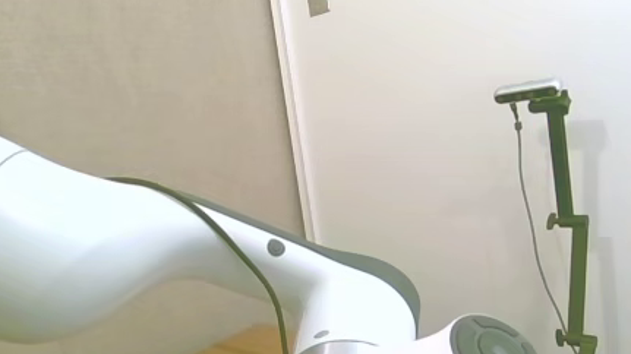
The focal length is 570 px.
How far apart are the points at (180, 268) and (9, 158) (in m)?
0.130
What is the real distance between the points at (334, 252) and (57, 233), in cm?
21.1
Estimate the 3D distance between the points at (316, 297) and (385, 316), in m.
0.058
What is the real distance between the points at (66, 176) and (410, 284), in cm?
26.4
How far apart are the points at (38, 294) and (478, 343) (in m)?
0.257
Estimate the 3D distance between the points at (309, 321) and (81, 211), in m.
0.178
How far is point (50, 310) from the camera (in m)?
0.315
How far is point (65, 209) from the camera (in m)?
0.317
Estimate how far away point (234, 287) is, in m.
0.450
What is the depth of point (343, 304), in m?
0.423
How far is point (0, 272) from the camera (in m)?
0.297
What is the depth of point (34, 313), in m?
0.312
